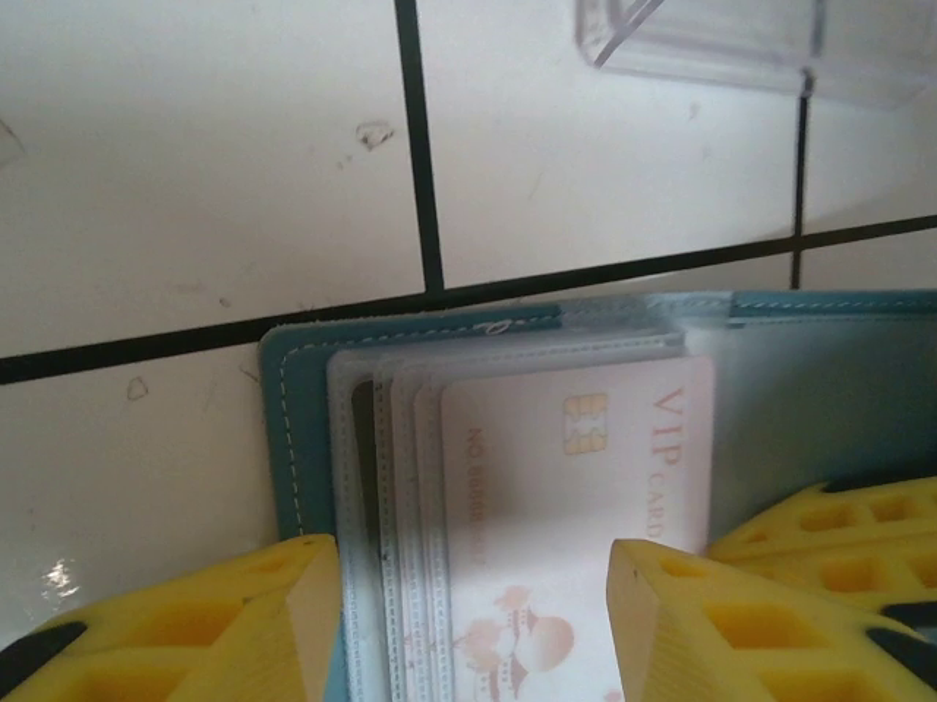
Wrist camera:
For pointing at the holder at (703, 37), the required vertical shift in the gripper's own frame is up.
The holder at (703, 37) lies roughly 0.12m from the fingertips.
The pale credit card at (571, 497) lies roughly 0.03m from the fingertips.
